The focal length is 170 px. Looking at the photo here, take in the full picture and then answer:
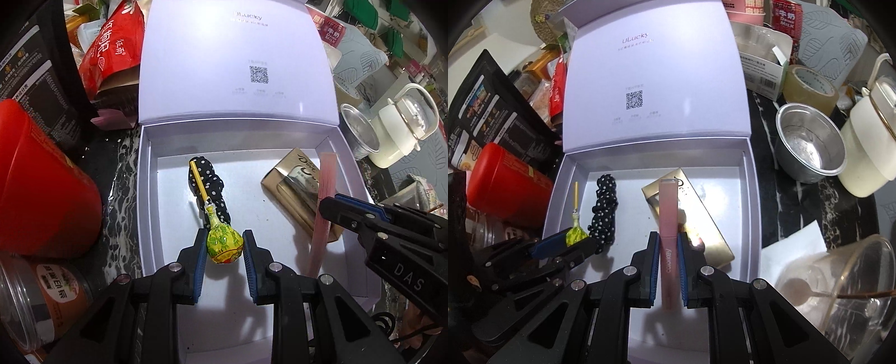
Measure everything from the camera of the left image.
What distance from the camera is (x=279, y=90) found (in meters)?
0.143

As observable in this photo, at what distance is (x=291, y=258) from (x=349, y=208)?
88 millimetres

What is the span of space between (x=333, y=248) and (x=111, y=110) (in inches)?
12.43

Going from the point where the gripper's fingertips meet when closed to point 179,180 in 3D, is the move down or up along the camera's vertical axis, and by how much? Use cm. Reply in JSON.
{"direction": "up", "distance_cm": 4.4}

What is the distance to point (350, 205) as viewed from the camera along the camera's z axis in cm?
10.0

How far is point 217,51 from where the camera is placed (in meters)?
0.123

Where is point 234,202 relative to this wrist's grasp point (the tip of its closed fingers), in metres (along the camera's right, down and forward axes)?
(0.011, -0.022, 0.043)

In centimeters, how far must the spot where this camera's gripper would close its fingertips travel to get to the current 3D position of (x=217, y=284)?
5.6

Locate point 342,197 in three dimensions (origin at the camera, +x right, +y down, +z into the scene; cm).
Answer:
(10.1, 0.7, 12.0)

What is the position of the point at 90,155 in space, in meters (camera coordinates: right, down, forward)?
(-0.172, -0.043, 0.171)

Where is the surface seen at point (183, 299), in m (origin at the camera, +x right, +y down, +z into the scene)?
(-0.018, 0.049, 0.064)

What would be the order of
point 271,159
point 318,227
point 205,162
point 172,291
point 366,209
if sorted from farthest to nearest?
point 271,159, point 205,162, point 318,227, point 366,209, point 172,291

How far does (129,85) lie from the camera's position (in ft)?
0.443

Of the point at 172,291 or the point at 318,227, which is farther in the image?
the point at 318,227

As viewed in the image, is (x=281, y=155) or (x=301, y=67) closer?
(x=301, y=67)

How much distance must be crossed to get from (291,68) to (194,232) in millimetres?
197

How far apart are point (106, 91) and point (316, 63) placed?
245mm

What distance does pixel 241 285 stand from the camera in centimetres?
14.6

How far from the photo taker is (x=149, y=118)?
127mm

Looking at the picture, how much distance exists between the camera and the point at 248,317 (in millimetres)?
134

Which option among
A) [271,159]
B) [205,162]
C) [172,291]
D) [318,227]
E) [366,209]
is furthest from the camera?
[271,159]

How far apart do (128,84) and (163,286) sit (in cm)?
18.1

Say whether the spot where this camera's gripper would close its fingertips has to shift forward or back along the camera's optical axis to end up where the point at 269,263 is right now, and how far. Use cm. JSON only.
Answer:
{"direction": "back", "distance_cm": 5.0}

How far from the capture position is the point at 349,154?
0.161m

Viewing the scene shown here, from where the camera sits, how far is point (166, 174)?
6.78 inches

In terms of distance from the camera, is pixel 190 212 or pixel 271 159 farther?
pixel 271 159

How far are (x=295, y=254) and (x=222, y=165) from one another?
4.92 inches
